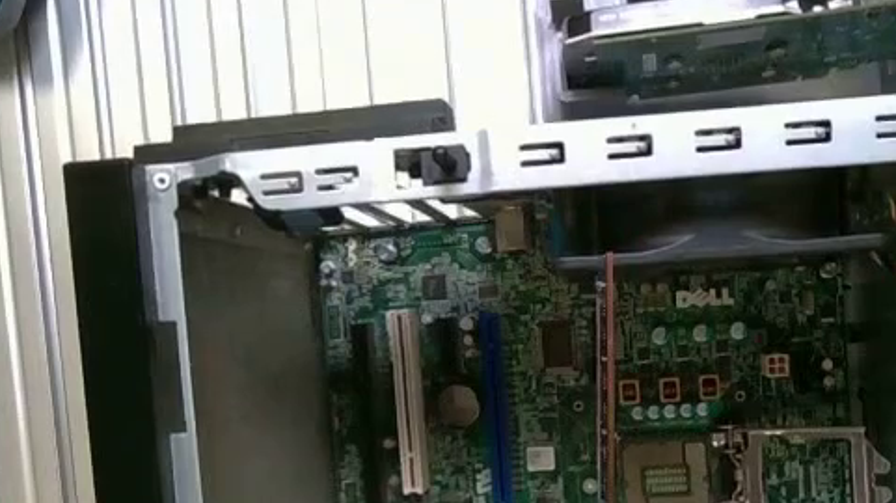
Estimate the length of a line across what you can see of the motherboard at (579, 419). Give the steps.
Actual span ~ 24.5 cm
Opposite edges: (333, 436), (850, 402)
Span in the image = sqrt((850 - 333)**2 + (436 - 402)**2) = 518 px
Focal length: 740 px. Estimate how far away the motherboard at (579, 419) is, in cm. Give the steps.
Depth = focal length * actual span / span in the image = 740 * 24.5 / 518 = 35.0 cm
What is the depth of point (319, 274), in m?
0.354
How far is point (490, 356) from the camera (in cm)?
34.6
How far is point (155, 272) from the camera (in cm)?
20.0
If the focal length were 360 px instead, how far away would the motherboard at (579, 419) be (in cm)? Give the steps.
Depth = focal length * actual span / span in the image = 360 * 24.5 / 518 = 17.0 cm
